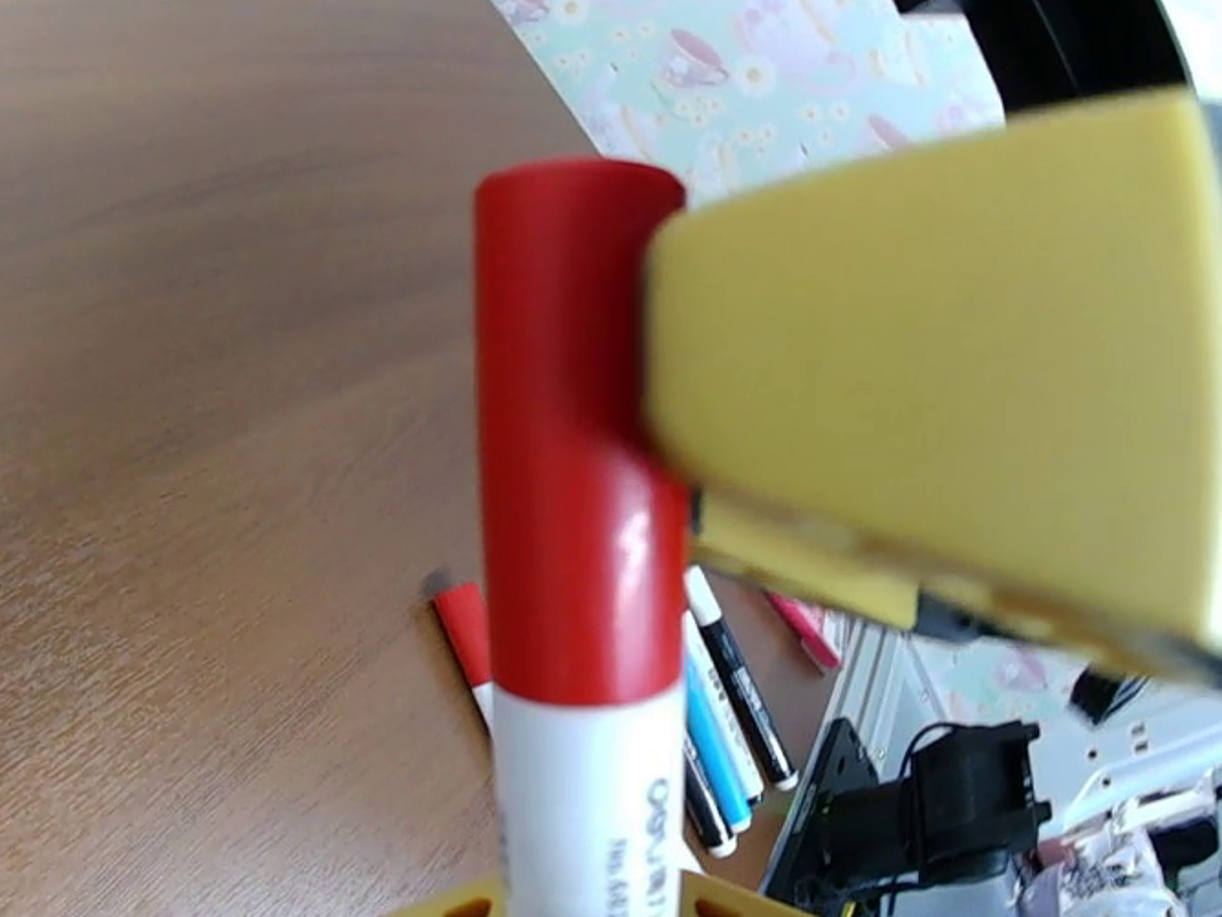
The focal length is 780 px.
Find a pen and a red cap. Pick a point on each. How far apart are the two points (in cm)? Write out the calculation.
Pen: pixel (719, 637), depth ≈ 41.8 cm
Red cap: pixel (582, 506), depth ≈ 4.5 cm
Gap in the image plane ≈ 9.5 cm
Depth gap = 41.8 - 4.5 = 37.3 cm
Distance = sqrt(gap in the image plane^2 + depth gap^2) = sqrt(9.5^2 + 37.3^2) = 38.5 cm
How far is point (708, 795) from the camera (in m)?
0.356
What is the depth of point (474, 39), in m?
0.504
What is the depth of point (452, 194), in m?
0.404
